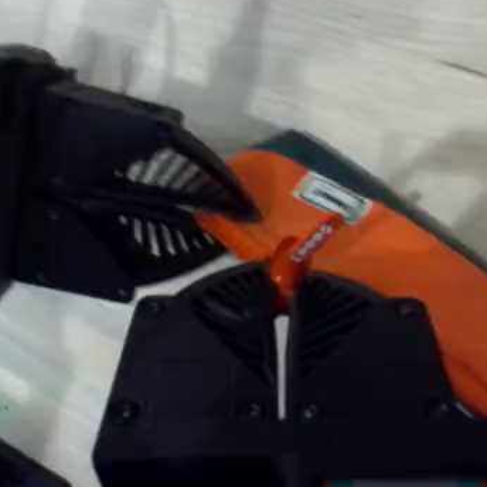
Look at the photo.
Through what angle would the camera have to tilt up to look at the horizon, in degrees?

67°

